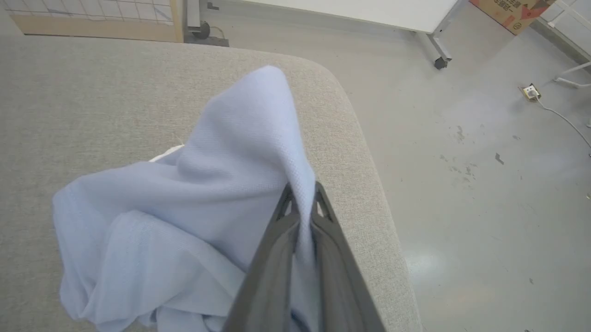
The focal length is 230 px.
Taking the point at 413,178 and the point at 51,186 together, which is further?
the point at 413,178

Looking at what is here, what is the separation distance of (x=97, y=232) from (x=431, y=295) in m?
0.776

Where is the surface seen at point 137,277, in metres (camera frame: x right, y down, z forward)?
(-0.092, 0.065, 0.130)

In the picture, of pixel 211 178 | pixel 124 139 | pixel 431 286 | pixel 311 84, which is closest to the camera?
pixel 211 178

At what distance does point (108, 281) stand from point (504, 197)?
4.149ft

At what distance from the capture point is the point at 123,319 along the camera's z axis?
14.2 cm

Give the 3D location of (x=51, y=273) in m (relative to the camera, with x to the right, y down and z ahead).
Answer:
(-0.191, 0.085, 0.168)

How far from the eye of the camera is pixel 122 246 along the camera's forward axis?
4.98 inches

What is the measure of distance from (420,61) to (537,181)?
0.810 m

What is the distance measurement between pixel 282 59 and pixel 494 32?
2.246 metres

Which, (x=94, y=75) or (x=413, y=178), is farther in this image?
(x=413, y=178)

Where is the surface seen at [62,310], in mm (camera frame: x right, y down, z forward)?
(-177, 110, 161)

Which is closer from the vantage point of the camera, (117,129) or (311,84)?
(117,129)

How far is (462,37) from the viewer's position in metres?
1.508

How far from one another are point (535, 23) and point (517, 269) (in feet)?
8.357

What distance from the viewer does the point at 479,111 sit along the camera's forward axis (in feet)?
3.793

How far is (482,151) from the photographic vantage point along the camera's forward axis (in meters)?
1.022

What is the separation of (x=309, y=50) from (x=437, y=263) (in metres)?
0.945

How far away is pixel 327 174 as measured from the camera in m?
0.295

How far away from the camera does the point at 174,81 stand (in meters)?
0.288

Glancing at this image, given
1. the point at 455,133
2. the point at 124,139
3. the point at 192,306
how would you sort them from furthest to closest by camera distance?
the point at 455,133 > the point at 124,139 > the point at 192,306

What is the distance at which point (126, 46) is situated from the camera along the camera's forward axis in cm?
30.0

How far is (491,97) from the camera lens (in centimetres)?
125.0
